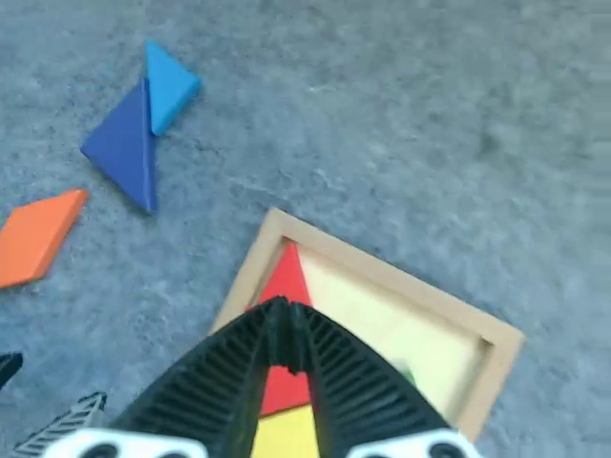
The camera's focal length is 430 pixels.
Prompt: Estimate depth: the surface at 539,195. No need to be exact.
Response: The camera is 20 cm from the surface at 539,195.

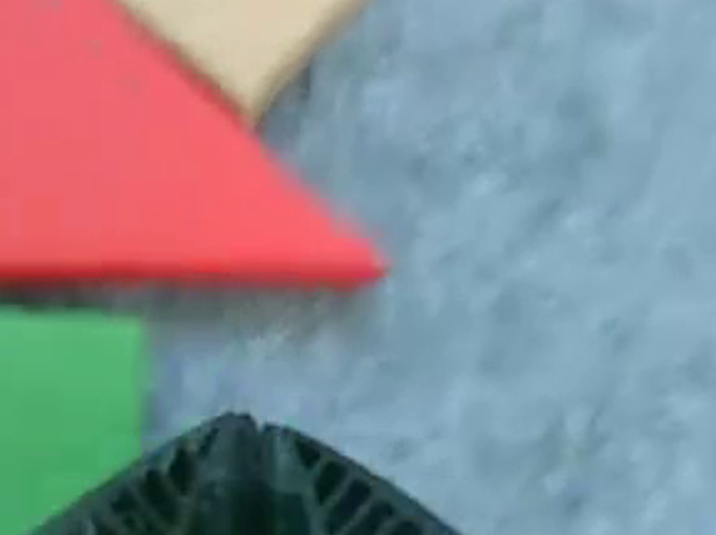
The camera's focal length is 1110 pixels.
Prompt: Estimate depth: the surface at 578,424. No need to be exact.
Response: The camera is 17 cm from the surface at 578,424.

